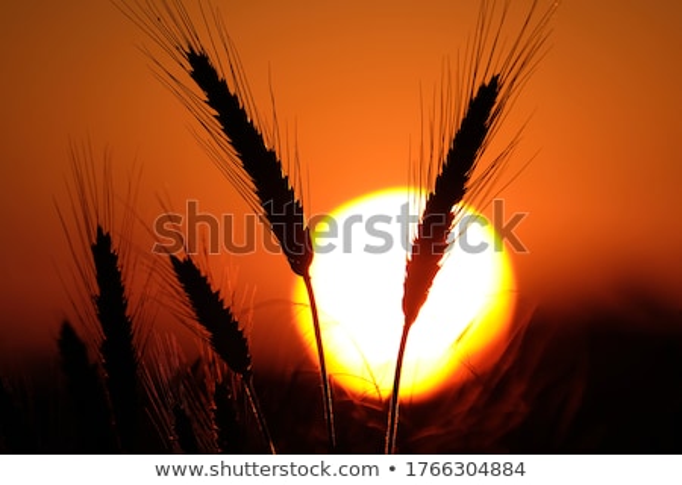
**Question:** Distance between the stem near 322,366 and the silhouetted barley ear near 446,199 please
Use a full sentence.
**Answer:** A string stretched from the stem near 322,366 to the silhouetted barley ear near 446,199 would measure 0.073 m.

**Question:** Estimate, in the real 3D scene, the distance from the wheat ear near 117,340 to the barley ear near 85,394. Use a full sentence.
**Answer:** The distance from the wheat ear near 117,340 to the barley ear near 85,394 is 0.024 m.

**Question:** What's the range from the camera to the wheat ear near 117,340? Use a full sentence.
**Answer:** The distance from the camera to the wheat ear near 117,340 comes out to 0.404 m.

**Question:** Please tell me the depth of the silhouetted barley ear near 446,199 as seen from the camera. Use a full sentence.
**Answer:** The silhouetted barley ear near 446,199 appears at a camera distance of 0.383 m.

**Question:** If you measured from the camera, would the barley ear near 85,394 or pixel 585,361 be closer? Use a full sentence.
**Answer:** Of the barley ear near 85,394 and pixel 585,361, the shallower in depth is the barley ear near 85,394.

**Question:** From where this photo was taken, how far away is pixel 511,302? Use a full sentence.
**Answer:** The camera is separated from pixel 511,302 by 0.488 m.

